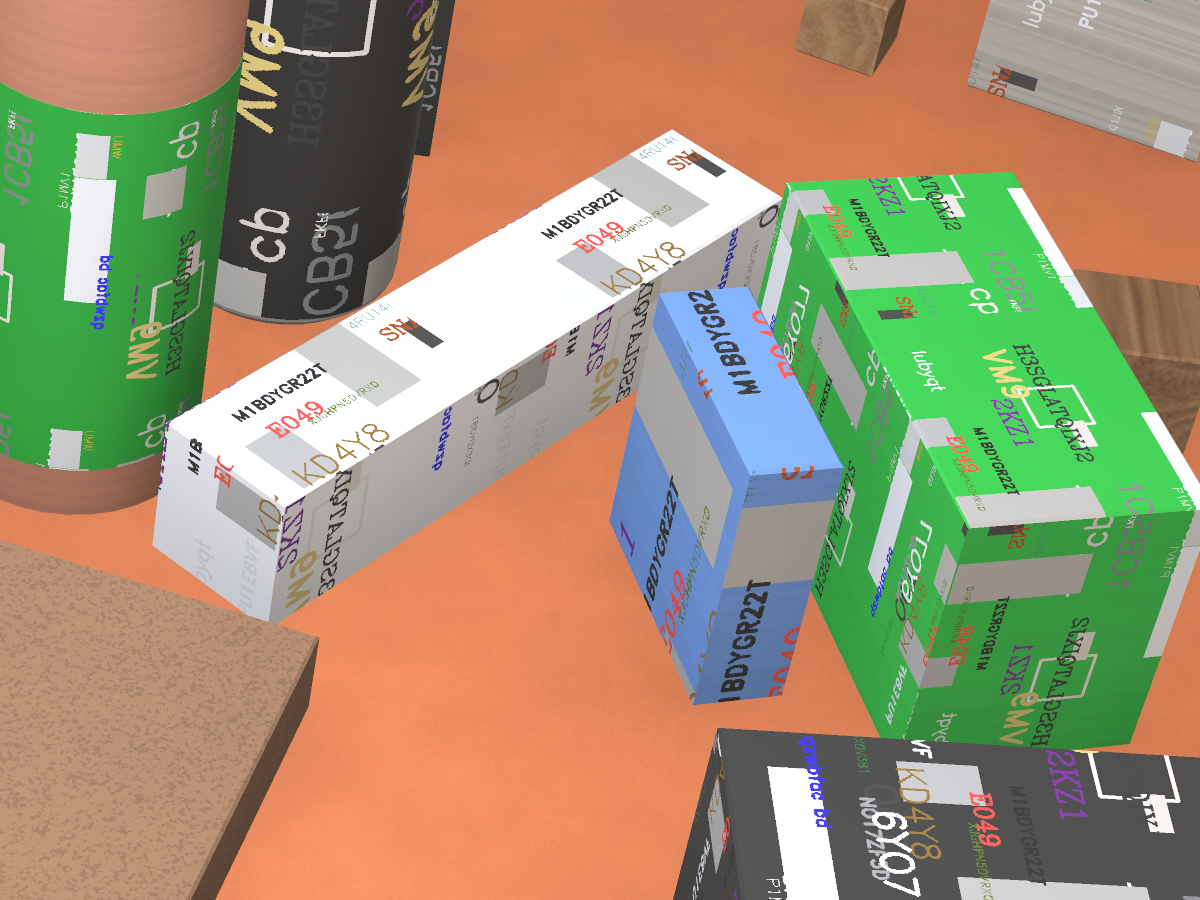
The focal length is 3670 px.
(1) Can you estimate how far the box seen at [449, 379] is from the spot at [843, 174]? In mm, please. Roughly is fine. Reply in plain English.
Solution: approx 213 mm
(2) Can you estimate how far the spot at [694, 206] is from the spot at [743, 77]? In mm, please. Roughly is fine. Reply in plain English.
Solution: approx 137 mm
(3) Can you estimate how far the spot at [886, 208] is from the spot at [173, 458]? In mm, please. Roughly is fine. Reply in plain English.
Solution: approx 194 mm
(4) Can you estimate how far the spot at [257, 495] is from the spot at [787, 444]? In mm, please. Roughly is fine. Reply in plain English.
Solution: approx 128 mm
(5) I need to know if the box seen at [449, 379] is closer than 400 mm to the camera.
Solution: no
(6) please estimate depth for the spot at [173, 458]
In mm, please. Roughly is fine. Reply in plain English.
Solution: About 899 mm from the camera.
